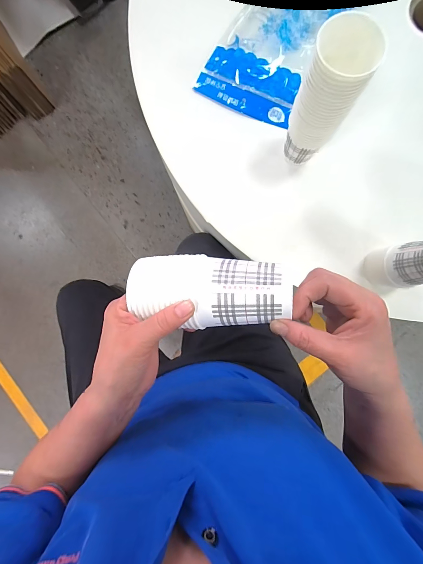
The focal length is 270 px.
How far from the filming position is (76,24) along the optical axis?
1.050 m

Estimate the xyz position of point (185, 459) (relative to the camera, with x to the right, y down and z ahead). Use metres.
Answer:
(-0.023, 0.158, 0.241)

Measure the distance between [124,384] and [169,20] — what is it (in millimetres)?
627

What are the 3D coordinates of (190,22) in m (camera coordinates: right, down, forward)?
(-0.039, -0.477, 0.494)

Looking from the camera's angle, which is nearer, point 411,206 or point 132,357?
point 132,357

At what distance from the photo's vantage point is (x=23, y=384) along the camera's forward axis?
1.077 meters

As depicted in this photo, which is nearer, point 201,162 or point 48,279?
point 201,162

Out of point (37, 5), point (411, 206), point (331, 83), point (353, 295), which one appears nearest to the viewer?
point (353, 295)

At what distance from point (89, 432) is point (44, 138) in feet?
3.913

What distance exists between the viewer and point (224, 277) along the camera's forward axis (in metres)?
0.239

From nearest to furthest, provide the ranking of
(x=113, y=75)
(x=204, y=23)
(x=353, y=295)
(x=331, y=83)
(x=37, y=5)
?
(x=353, y=295) < (x=331, y=83) < (x=204, y=23) < (x=113, y=75) < (x=37, y=5)

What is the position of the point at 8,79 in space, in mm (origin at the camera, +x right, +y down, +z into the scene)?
(-681, -680, 901)

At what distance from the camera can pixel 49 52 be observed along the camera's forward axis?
41.98 inches

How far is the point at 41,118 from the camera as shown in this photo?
1.079 metres

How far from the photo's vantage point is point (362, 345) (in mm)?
220

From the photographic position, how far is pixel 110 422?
0.859 feet

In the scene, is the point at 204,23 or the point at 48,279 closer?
the point at 204,23

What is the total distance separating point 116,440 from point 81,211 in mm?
997

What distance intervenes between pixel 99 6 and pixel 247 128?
1038 millimetres

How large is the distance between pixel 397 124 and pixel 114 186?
3.077 ft

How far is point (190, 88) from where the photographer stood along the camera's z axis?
19.56 inches

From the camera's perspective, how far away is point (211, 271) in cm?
24.3

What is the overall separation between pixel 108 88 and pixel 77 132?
215 millimetres
